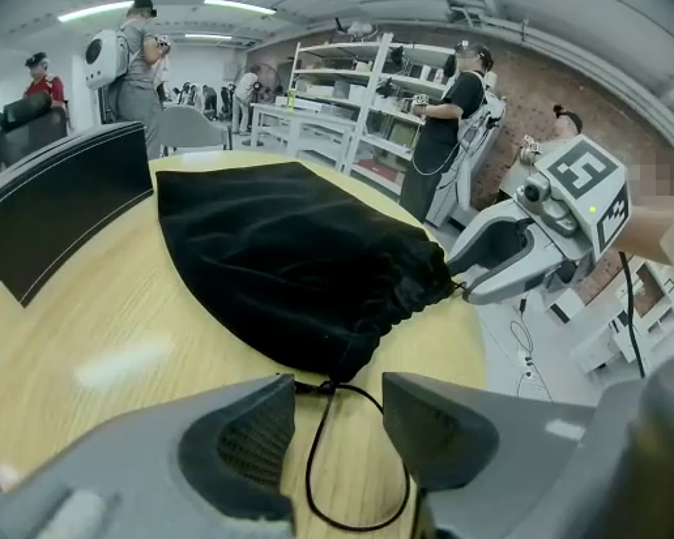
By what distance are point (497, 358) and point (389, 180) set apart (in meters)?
2.290

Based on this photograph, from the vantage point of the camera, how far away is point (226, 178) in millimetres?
242

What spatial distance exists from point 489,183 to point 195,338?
115.16 inches

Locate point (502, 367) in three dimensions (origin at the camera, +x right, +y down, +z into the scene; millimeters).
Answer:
(1110, 642, 1006)

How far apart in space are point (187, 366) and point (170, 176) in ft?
0.817

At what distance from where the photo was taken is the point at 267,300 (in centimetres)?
13.2

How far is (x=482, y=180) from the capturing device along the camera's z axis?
2.028 m

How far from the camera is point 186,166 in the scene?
268 millimetres

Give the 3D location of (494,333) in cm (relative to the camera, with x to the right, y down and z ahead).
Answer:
(117.1, 46.3, 119.9)

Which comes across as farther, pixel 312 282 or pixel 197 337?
pixel 312 282

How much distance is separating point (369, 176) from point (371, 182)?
12.5cm

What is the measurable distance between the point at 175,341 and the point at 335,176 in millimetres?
376

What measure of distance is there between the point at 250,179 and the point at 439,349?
30.7cm

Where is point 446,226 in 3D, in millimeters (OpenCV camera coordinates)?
(1395, -563, 2334)

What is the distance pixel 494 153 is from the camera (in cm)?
180.5

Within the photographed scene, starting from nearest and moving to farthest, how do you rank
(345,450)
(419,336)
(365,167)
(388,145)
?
(345,450) → (419,336) → (388,145) → (365,167)

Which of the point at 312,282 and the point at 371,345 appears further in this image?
the point at 312,282

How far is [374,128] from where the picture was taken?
2.313 metres

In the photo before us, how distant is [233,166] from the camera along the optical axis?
300 millimetres

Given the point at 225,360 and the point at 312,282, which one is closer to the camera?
the point at 225,360

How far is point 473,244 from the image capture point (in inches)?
7.53

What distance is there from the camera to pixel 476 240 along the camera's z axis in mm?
189

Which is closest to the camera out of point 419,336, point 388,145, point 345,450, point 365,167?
point 345,450
